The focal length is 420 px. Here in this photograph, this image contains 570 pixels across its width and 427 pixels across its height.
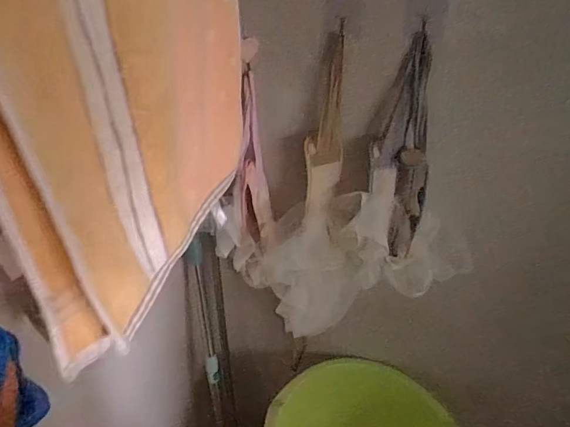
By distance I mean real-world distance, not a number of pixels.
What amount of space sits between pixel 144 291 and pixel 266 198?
45.7cm

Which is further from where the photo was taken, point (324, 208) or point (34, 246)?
point (324, 208)

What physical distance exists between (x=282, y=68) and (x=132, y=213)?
1.638 feet

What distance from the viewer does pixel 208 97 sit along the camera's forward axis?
0.456 m

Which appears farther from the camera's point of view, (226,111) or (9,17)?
(226,111)

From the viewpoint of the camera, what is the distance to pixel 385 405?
0.991 metres

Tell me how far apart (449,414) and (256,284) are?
470mm

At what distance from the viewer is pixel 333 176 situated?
74.5 cm

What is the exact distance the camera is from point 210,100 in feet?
1.511

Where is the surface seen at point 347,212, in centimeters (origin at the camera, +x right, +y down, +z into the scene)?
(10.9, -0.2, 73.9)

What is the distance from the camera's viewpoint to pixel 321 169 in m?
0.760

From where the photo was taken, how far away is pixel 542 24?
44.6cm

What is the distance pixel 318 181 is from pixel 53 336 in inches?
21.54

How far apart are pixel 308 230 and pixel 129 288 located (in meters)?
0.508

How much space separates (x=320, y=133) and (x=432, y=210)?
22.0cm

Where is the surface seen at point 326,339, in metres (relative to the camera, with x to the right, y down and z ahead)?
(0.098, 0.300, 1.002)

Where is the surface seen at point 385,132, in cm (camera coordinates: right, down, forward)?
(15.9, -12.7, 66.3)

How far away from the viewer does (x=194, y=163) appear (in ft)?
1.473

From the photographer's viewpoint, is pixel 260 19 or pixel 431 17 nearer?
pixel 431 17

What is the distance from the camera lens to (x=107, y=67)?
26.8cm

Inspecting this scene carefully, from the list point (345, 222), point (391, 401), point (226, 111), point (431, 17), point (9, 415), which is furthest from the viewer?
point (391, 401)

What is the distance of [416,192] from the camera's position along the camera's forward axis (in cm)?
69.5

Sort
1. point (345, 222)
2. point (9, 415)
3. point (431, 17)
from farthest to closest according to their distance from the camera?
point (345, 222), point (431, 17), point (9, 415)
